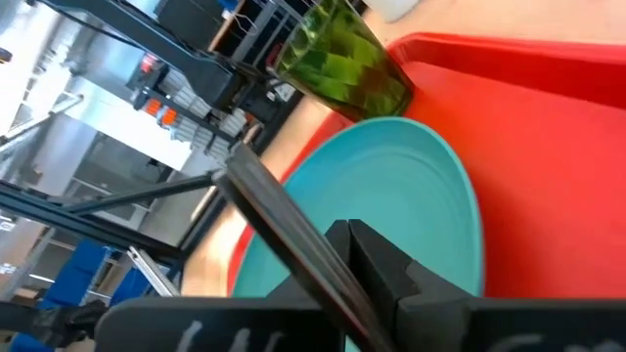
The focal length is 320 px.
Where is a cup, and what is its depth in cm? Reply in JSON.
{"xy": [334, 62], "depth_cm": 27.2}
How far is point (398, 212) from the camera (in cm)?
23.1
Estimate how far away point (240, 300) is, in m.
0.04
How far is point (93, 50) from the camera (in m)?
3.98
